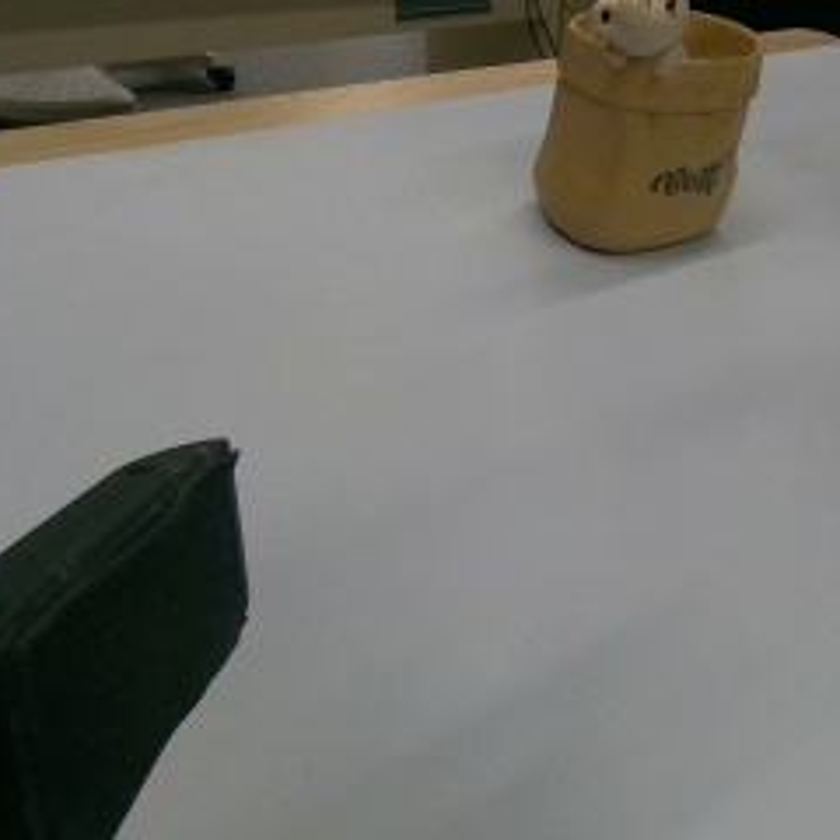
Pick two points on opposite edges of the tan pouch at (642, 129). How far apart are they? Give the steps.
Physical size ≈ 7.4 cm
Opposite edges: (555, 111), (736, 150)
Size in pixels = sqrt((736 - 555)^2 + (150 - 111)^2) = 185 px
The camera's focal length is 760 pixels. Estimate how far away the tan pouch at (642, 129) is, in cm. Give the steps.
Depth = focal length * physical size / size in pixels = 760 * 7.4 / 185 = 30.4 cm
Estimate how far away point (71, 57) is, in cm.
117.9
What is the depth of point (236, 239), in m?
0.303
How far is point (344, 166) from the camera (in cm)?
35.8
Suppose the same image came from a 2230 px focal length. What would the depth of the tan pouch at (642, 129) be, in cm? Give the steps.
Depth = focal length * physical size / size in pixels = 2230 * 7.4 / 185 = 89.2 cm
